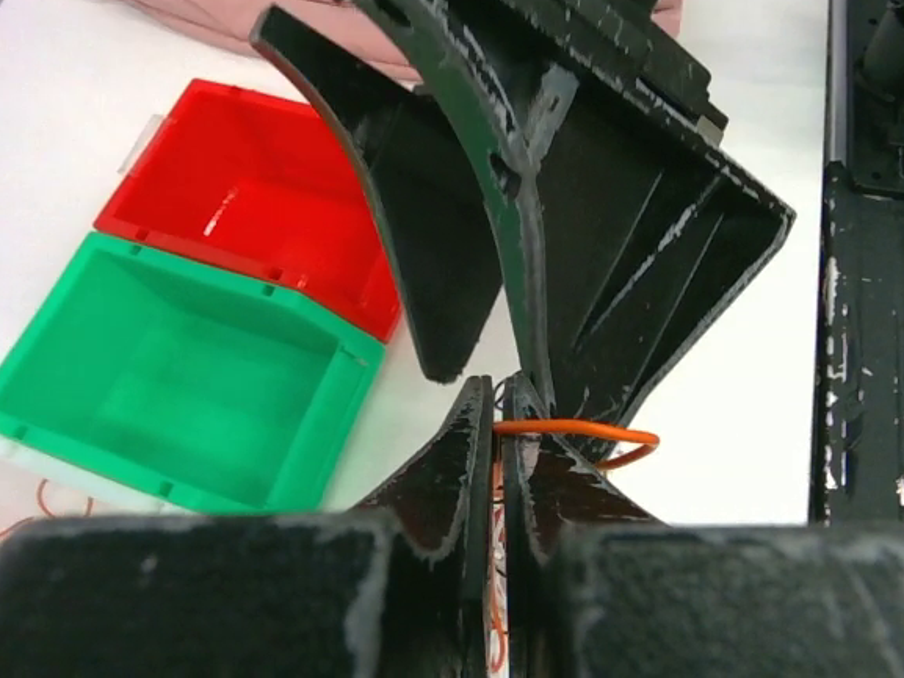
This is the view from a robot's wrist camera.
Does hugging the right side of the frame give more or less clearance from the red plastic bin @ (237, 196) than hugging the left side? Answer in JSON.

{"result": "more"}

Should a planner that only sees the left half of the picture be able to grasp the green plastic bin @ (182, 379)? Answer in JSON.

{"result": "yes"}

After turning this image 90 degrees to the right, is the green plastic bin @ (182, 379) in the bottom or top half? Answer in JSON.

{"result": "top"}

